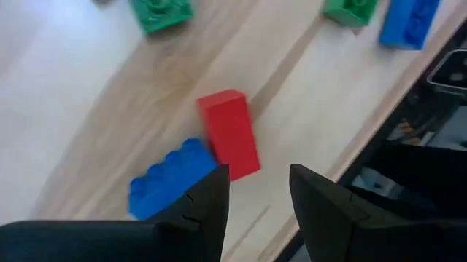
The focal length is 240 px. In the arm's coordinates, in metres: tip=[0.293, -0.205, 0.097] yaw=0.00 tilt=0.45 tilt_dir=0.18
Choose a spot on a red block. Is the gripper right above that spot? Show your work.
Red block: at (230, 132)
Where the gripper would land: (213, 140)
Error right in the picture: about 0.012 m
Error up in the picture: about 0.004 m
Picture right, in the arm's axes = (cos(yaw), sin(yaw)) = (cos(0.00), sin(0.00)) = (1.000, 0.000)
Picture up, in the arm's axes = (-sin(yaw), cos(yaw)) = (0.000, 1.000)
Move = error right * picture right + error up * picture up = 0.012 * (1.000, 0.000) + 0.004 * (0.000, 1.000) = (0.012, 0.004) m
Goal = tip + move = (0.293, -0.205) + (0.012, 0.004) = (0.305, -0.201) m
Distance to move = sqrt(0.012^2 + 0.004^2) = 0.013 m
Lined up (within 0.02 m)? 0.013 < 0.02, so yes
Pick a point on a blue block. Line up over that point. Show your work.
Blue block: at (170, 178)
Where the gripper would land: (213, 140)
Error right in the picture: about -0.030 m
Error up in the picture: about -0.023 m
Picture right, in the arm's axes = (cos(yaw), sin(yaw)) = (cos(0.00), sin(0.00)) = (1.000, 0.000)
Picture up, in the arm's axes = (-sin(yaw), cos(yaw)) = (0.000, 1.000)
Move = error right * picture right + error up * picture up = -0.030 * (1.000, 0.000) + (-0.023) * (0.000, 1.000) = (-0.030, -0.023) m
Goal = tip + move = (0.293, -0.205) + (-0.030, -0.023) = (0.263, -0.228) m
Distance to move = sqrt((-0.030)^2 + (-0.023)^2) = 0.038 m
Already lined up (within 0.02 m)? 0.038 >= 0.02, so no
